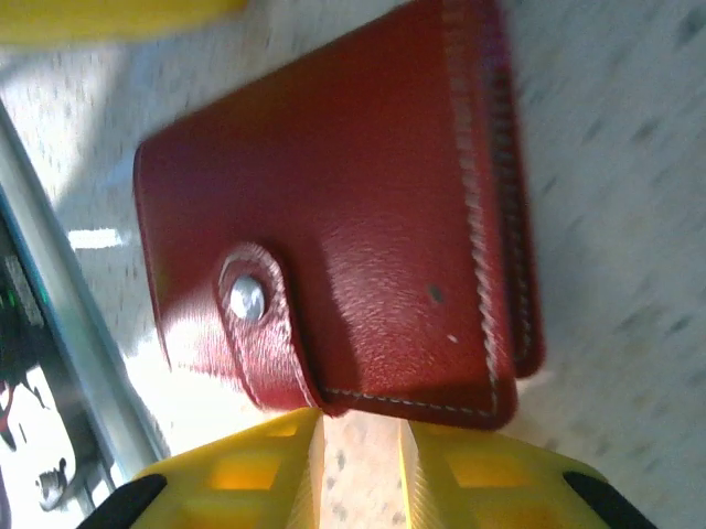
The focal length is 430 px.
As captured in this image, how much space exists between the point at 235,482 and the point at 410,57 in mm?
76

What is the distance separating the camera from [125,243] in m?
0.170

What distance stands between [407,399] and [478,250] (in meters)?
0.030

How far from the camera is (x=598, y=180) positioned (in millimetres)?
74

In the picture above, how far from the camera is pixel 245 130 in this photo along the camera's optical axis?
0.312 ft

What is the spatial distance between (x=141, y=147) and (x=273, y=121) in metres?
0.059

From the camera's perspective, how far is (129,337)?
175 mm

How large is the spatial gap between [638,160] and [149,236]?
119 mm

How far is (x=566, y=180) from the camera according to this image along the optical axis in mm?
77

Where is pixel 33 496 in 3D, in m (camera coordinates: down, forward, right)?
(0.126, 0.238, -0.178)

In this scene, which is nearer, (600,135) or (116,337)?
(600,135)

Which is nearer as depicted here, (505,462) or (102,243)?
(505,462)

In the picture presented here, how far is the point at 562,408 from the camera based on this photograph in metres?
0.081

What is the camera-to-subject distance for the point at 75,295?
0.705 ft

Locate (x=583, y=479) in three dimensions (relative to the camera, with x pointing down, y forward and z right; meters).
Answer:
(0.030, 0.061, 0.032)

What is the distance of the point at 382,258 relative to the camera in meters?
0.076

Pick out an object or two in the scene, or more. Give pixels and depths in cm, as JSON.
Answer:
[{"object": "card holder", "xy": [332, 220], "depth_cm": 8.2}]

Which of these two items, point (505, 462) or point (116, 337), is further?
point (116, 337)
